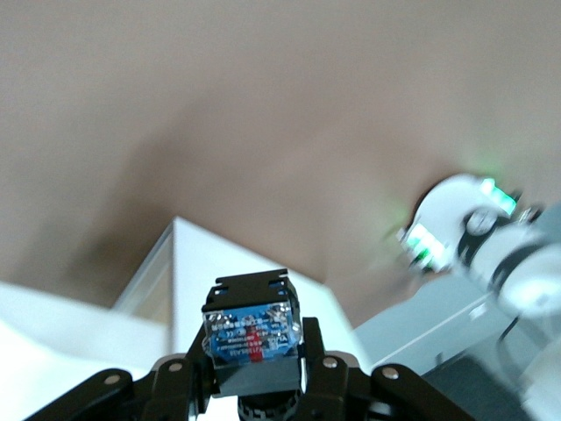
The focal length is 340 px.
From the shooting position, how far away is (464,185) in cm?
61.5

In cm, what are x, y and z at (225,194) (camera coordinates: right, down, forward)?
(-9.1, -2.8, 54.5)

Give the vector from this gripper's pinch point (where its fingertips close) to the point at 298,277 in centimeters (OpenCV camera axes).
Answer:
(4.2, 7.0, 50.6)

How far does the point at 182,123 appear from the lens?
0.467m

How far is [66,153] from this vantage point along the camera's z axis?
1.474 feet

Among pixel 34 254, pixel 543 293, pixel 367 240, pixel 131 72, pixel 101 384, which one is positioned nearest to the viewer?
pixel 101 384

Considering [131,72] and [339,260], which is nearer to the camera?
[131,72]

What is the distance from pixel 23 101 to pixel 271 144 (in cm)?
31.8

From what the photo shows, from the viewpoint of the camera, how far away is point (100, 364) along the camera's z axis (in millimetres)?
299

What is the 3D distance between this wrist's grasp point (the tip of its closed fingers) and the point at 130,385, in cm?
6.7

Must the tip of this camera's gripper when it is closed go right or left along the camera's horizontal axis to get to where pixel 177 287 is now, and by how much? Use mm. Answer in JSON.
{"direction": "left", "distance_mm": 114}

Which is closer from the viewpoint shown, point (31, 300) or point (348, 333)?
point (31, 300)

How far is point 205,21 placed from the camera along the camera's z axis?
1.340 feet

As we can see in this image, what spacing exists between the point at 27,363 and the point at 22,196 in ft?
0.929

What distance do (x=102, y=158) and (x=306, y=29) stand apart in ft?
1.070

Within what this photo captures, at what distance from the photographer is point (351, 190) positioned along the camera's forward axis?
23.87 inches

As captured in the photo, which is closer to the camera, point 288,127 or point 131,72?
point 131,72

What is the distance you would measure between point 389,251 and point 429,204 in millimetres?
141

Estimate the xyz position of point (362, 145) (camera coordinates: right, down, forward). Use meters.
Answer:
(0.132, -0.110, 0.560)

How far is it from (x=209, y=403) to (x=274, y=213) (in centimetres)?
35.0

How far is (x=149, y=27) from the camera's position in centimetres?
39.8

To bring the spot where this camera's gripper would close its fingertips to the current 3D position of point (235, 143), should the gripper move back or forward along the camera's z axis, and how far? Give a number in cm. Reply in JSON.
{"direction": "forward", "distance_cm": 33.8}

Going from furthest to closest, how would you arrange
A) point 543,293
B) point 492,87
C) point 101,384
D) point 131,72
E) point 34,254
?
point 492,87 → point 34,254 → point 543,293 → point 131,72 → point 101,384

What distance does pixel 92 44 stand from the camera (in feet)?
1.287

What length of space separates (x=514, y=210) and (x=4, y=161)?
0.910 m

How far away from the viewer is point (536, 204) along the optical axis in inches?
29.88

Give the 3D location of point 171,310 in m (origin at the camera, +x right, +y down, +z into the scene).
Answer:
(-0.123, 0.108, 0.373)
